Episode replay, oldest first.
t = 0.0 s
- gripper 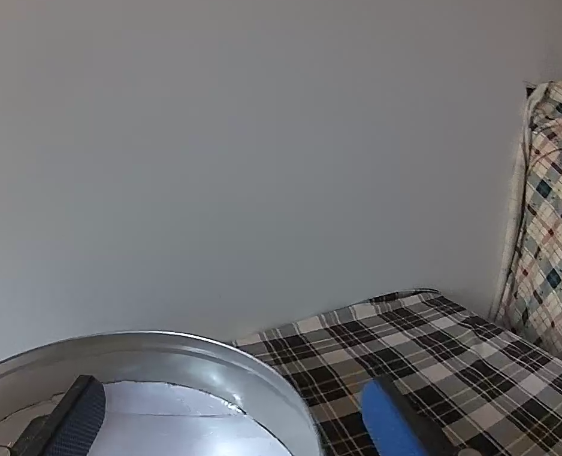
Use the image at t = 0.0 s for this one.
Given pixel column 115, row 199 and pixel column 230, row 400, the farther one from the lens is pixel column 115, row 199.
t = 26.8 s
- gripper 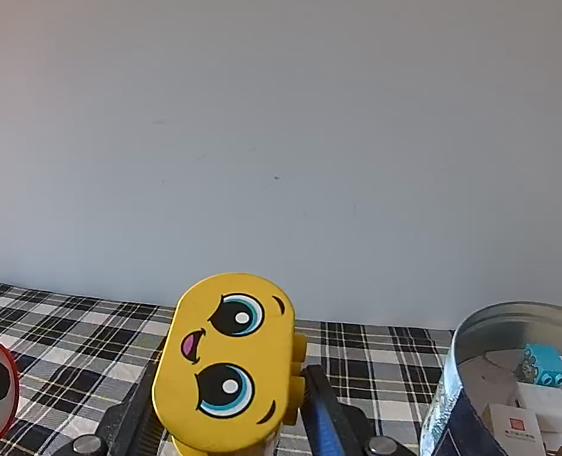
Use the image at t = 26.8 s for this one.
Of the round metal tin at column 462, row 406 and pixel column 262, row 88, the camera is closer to the round metal tin at column 462, row 406.
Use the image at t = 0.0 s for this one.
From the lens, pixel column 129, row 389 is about two hundred fifty-two millimetres away.
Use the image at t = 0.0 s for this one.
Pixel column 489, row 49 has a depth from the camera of four hundred thirty-three millimetres.
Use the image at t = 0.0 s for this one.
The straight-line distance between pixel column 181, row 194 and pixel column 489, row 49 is four hundred seventy-nine millimetres.
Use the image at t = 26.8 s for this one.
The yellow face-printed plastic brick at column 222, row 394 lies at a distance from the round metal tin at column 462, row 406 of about one hundred thirty-one millimetres.
